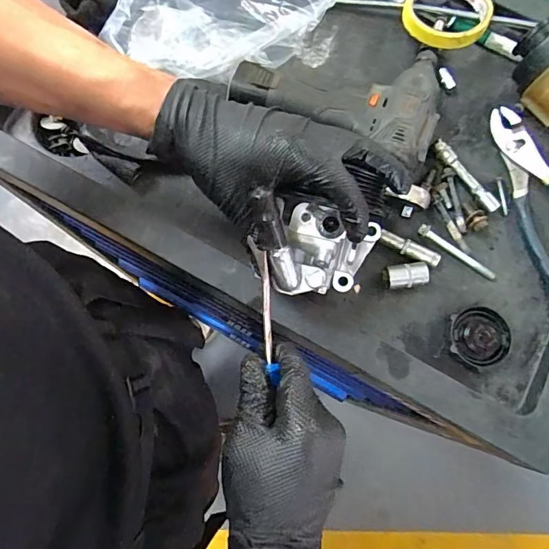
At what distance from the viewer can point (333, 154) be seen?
318mm

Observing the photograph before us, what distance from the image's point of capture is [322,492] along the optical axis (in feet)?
0.922

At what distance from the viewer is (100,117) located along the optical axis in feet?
1.025

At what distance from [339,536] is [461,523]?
0.347 meters

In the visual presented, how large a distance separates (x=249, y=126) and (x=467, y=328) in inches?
10.98

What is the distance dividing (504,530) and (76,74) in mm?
1489

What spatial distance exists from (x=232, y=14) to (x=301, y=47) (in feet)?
0.289

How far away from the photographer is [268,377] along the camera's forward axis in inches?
12.61

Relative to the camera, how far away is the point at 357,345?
0.405 m

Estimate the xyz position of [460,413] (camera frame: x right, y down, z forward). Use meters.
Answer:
(0.163, 0.122, 0.397)

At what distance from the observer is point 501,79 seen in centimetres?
50.4

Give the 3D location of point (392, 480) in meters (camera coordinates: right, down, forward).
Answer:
(0.331, 0.576, 1.262)

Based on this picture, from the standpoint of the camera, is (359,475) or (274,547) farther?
(359,475)

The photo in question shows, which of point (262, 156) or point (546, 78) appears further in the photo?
point (546, 78)

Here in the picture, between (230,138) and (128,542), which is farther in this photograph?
(128,542)

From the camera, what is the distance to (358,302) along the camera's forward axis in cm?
44.2

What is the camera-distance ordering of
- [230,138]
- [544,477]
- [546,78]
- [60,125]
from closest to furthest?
[230,138], [546,78], [60,125], [544,477]

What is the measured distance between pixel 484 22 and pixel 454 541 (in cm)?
130.8

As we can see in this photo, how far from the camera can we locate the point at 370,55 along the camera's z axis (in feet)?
1.645

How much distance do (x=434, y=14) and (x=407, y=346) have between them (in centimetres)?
37.5

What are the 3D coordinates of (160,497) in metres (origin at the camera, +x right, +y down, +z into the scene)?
(-0.096, 0.187, 0.377)

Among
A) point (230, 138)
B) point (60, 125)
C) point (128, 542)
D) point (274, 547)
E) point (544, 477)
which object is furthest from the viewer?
point (544, 477)

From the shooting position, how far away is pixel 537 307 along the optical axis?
0.446m
